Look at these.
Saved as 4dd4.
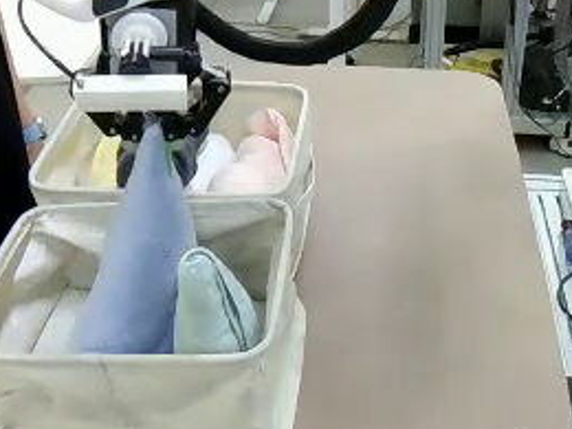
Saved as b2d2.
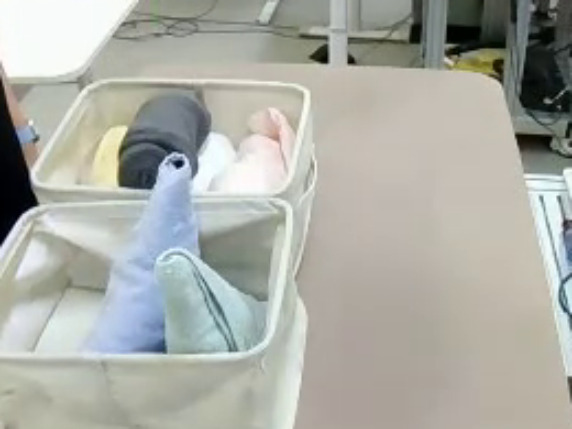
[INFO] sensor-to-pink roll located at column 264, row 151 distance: 92 cm
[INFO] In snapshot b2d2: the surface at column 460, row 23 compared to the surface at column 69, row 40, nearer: the surface at column 69, row 40
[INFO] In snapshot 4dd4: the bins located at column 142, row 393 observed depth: 63 cm
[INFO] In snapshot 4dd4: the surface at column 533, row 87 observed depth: 290 cm
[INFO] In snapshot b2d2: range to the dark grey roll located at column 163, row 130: 82 cm
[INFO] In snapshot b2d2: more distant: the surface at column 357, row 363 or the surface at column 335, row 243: the surface at column 335, row 243
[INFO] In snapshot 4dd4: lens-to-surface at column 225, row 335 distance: 60 cm
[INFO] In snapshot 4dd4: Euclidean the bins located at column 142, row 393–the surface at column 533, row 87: 259 cm
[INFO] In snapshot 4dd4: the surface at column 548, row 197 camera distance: 124 cm
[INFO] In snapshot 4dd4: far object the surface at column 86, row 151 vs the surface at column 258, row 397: the surface at column 86, row 151
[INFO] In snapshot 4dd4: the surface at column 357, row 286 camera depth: 86 cm
